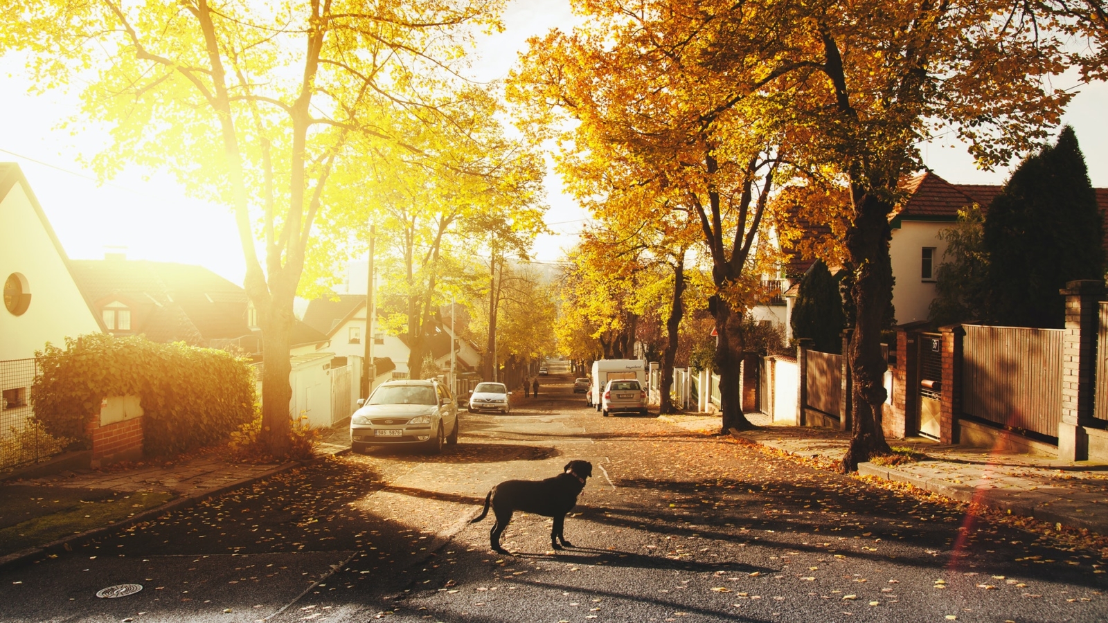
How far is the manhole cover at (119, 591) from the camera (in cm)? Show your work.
Opposite edges: (95, 595), (143, 587)
True span ≈ 36.1 cm
Span in the image = sqrt((143 - 95)^2 + (595 - 587)^2) = 49 px
Focal length ≈ 730 px
Depth = focal length * true span / span in the image = 730 * 36.1 / 49 = 537.8 cm
